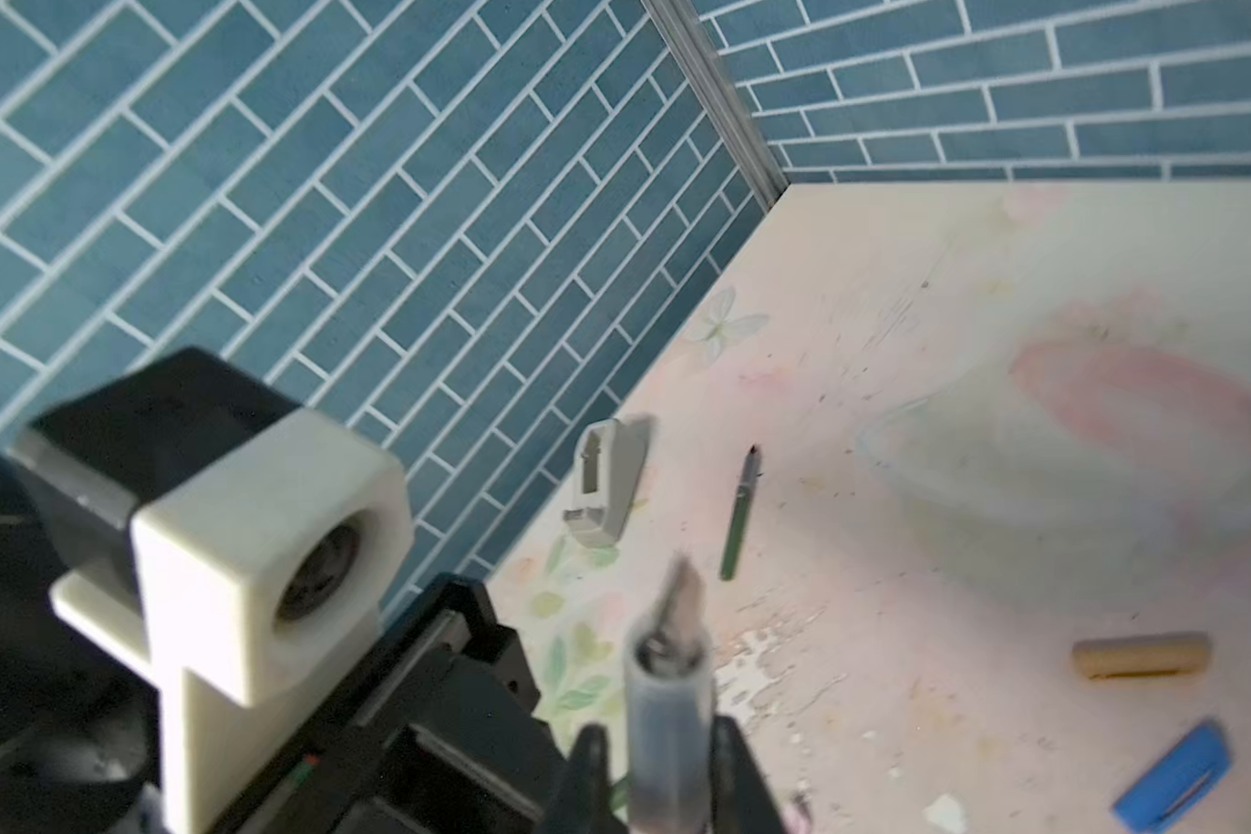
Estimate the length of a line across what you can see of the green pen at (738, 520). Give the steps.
Actual size ≈ 12.0 cm
Edges: (725, 580), (755, 445)
Size in pixels = √((755 - 725)² + (580 - 445)²) = 138 px
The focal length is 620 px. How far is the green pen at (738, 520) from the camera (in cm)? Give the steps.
Distance from the camera = focal length · actual size / size in pixels = 620 · 12.0 / 138 = 53.9 cm
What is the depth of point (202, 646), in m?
0.09
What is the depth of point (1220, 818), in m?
0.28
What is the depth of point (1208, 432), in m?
0.37
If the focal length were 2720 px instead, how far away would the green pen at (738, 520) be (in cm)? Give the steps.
Distance from the camera = focal length · actual size / size in pixels = 2720 · 12.0 / 138 = 236.5 cm
